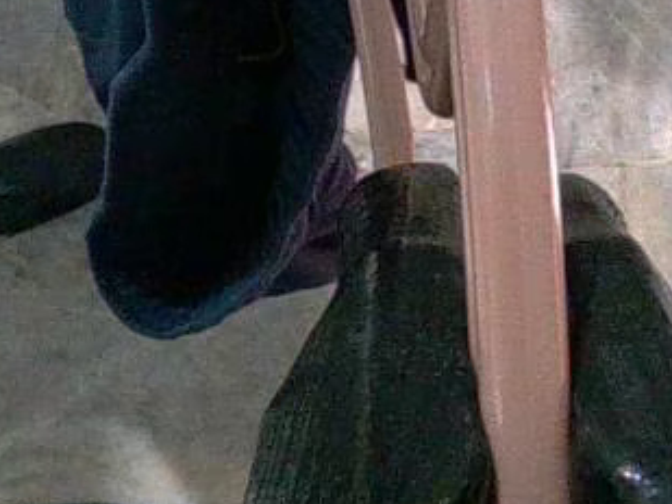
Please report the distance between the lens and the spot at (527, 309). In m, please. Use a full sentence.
Along the camera's viewing axis, the spot at (527, 309) is 0.061 metres out.
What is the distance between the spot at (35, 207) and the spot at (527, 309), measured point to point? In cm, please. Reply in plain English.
Straight-line distance, the spot at (35, 207) to the spot at (527, 309): 69.8 centimetres.
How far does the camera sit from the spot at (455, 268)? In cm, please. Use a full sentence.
The spot at (455, 268) is at a depth of 6.8 centimetres.
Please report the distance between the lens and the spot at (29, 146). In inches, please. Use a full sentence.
The range from the camera to the spot at (29, 146) is 28.3 inches.
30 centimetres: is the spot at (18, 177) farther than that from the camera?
yes
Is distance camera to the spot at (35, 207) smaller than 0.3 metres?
no
